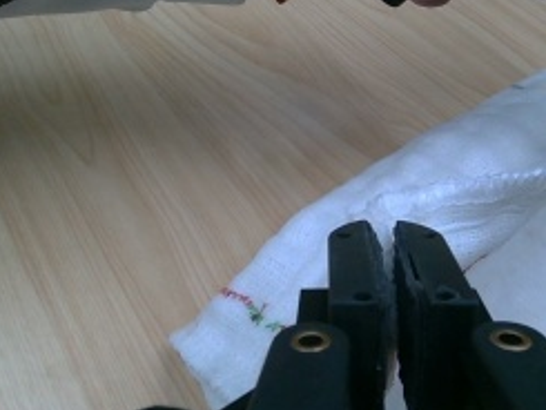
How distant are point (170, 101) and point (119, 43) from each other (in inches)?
2.40

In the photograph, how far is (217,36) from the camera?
319mm

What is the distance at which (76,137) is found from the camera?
25.5 cm

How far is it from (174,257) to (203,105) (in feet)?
0.325

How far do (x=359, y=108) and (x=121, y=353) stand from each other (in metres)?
0.182

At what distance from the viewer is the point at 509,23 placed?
0.358 m

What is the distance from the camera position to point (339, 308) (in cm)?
7.6

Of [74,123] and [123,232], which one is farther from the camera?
[74,123]

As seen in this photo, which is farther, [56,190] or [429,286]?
[56,190]

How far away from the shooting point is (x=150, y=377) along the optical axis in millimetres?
179

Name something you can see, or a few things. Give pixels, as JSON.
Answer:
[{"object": "towel", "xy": [542, 183]}]

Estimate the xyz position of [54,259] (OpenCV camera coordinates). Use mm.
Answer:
(-87, 23, 210)

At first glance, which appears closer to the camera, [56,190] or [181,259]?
[181,259]

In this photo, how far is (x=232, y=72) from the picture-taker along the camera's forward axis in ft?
0.972

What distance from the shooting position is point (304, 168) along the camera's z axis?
0.249m

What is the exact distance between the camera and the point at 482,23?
35.4 cm

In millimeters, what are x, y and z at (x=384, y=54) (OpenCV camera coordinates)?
(74, -100, 318)

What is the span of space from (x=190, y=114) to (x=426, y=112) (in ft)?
0.446
